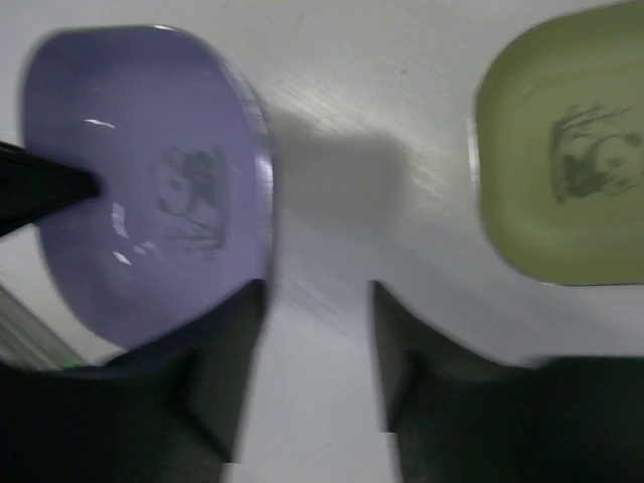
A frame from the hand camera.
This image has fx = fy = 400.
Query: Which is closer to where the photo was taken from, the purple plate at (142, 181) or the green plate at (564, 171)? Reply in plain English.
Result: For the purple plate at (142, 181) versus the green plate at (564, 171), closer to the camera is the purple plate.
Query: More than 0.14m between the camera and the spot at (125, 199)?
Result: yes
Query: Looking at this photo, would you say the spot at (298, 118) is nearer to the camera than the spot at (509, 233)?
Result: no
